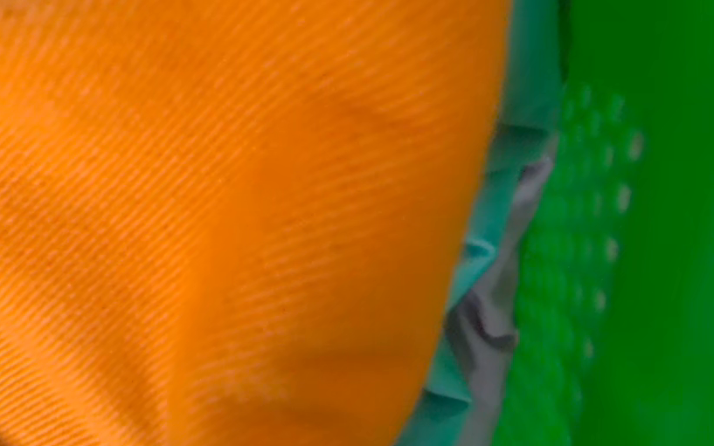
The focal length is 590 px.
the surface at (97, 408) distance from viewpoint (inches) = 3.8
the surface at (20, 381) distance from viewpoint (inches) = 4.1
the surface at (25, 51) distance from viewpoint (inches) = 2.7
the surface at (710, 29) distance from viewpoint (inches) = 3.0
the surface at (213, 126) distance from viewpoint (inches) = 2.9
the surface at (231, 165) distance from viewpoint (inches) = 2.9
